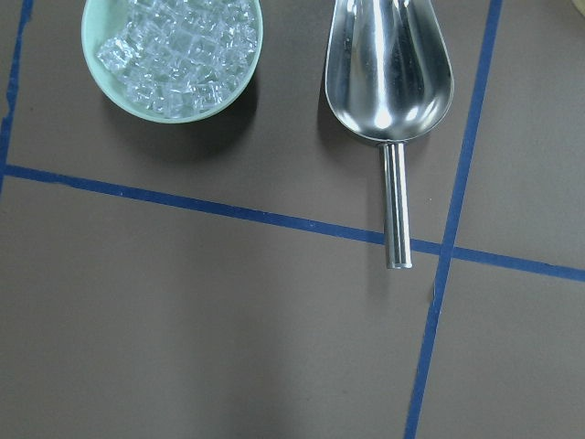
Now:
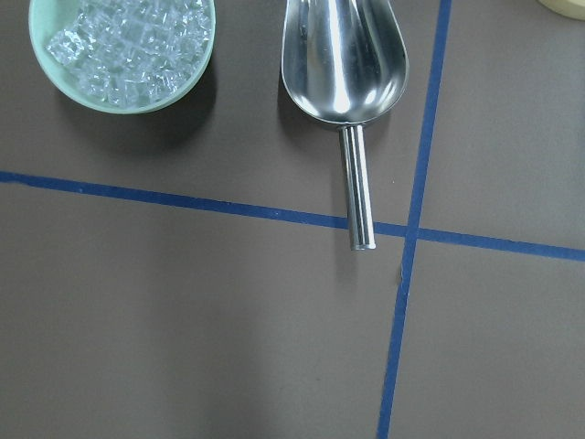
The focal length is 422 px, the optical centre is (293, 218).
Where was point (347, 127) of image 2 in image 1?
[388, 144]
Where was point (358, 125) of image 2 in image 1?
[400, 143]
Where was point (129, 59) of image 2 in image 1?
[175, 69]
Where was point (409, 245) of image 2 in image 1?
[443, 264]
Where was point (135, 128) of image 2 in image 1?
[176, 135]
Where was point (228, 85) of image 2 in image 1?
[270, 96]
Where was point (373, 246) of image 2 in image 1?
[409, 265]
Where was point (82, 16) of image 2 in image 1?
[131, 24]
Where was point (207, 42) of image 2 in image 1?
[252, 54]
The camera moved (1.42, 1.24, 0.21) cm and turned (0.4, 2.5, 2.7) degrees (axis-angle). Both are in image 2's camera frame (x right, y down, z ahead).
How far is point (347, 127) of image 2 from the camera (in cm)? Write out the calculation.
In image 1: (388, 144)
Lens distortion: small
Corrected for the turn = (388, 144) rotated by (-0.4, -2.5, -2.7) degrees = (365, 144)
Parallax in x = 365 - 347 = 18 px
Pixels from centre = 365 - 293 = 72 px
Depth = (focal length * move right - pixels from centre * move ahead) / parallax = (422 * 1.42 - 72 * 0.21) / 18 = (599.24 - 15.12) / 18 = 584.12 / 18 = 32.5 cm
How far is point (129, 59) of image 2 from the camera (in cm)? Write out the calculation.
In image 1: (175, 69)
Lens distortion: small
Corrected for the turn = (175, 69) rotated by (-0.4, -2.5, -2.7) degrees = (148, 77)
Parallax in x = 148 - 129 = 19 px
Pixels from centre = 148 - 293 = -145 px
Depth = (focal length * move right - pixels from centre * move ahead) / parallax = (422 * 1.42 - (-145) * 0.21) / 19 = (599.24 - (-30.45)) / 19 = 629.69 / 19 = 33.1 cm
